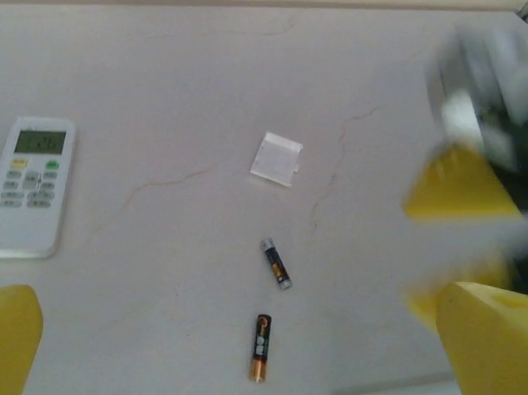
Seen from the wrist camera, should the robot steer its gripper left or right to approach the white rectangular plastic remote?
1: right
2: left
2
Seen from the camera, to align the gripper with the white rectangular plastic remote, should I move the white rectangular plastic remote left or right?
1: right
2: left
1
